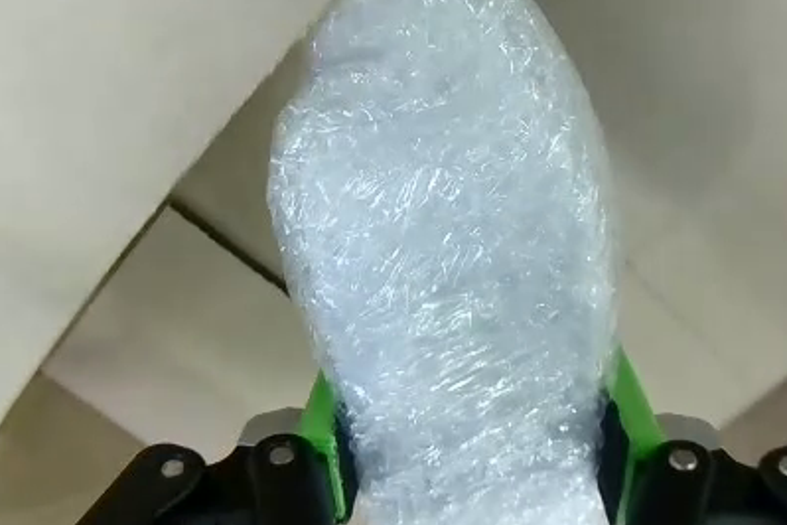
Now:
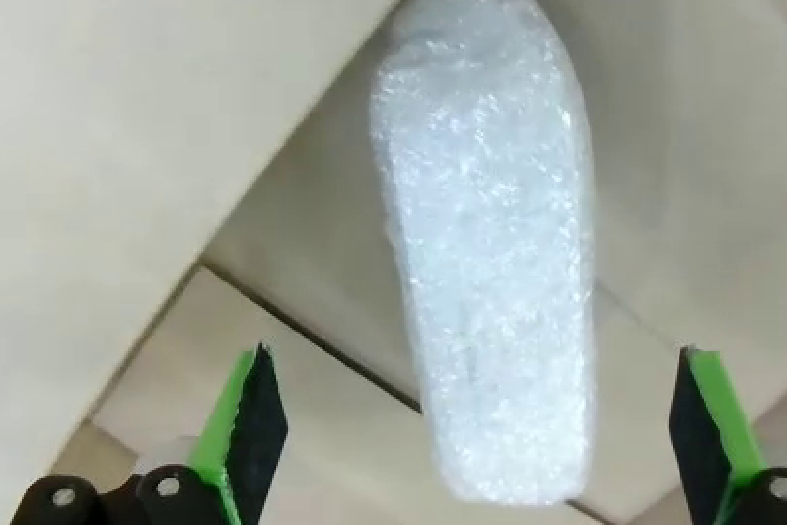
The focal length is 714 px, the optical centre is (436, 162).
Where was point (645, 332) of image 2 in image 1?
[653, 302]
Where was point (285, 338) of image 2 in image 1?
[257, 291]
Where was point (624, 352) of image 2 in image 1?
[628, 322]
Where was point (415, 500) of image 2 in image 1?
hidden
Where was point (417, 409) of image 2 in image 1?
hidden
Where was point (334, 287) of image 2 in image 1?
hidden
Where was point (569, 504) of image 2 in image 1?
hidden
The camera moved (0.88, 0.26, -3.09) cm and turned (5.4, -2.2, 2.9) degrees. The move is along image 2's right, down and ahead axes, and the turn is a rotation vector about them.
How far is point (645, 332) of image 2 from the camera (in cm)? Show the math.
In image 1: (653, 302)
Lens distortion: too large to triangulate
Estimated depth ≈ 28.0 cm
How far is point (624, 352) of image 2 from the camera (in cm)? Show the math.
In image 1: (628, 322)
Lens distortion: too large to triangulate
Estimated depth ≈ 28.3 cm
